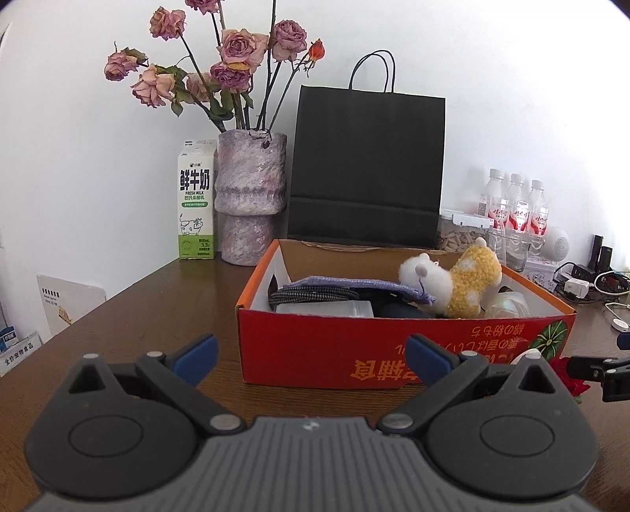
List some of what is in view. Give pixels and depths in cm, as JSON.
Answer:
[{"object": "purple cloth", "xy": [342, 284], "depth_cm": 25.6}, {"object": "milk carton", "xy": [195, 205], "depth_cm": 51.7}, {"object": "yellow-and-white plush toy", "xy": [456, 284], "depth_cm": 32.7}, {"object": "red cardboard box", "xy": [393, 347], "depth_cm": 20.8}, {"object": "black paper bag", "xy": [365, 165], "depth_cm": 46.0}]

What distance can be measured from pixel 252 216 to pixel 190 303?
202 millimetres

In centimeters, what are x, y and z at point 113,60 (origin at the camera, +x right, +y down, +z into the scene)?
(-35.0, -35.9, 33.4)

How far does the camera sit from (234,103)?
431 mm

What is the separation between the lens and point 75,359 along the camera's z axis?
21.0 centimetres

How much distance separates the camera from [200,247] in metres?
0.541

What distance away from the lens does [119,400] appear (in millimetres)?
57

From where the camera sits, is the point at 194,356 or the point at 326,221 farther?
the point at 326,221

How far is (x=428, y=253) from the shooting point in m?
0.418

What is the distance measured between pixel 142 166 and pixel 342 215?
50.3 cm

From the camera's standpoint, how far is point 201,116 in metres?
0.560

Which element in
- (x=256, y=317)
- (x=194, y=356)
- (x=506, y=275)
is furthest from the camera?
(x=506, y=275)

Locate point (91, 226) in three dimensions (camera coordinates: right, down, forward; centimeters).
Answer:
(-62.6, -10.7, 66.0)

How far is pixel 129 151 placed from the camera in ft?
1.951

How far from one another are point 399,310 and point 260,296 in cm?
13.5

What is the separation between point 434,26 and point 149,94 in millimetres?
595

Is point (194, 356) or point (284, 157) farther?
point (284, 157)

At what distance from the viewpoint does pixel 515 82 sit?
461 millimetres
